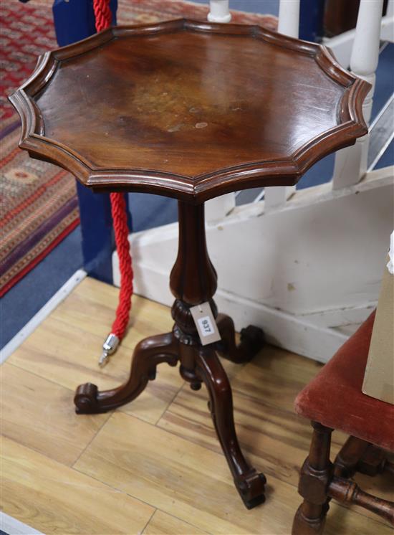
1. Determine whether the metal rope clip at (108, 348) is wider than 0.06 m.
no
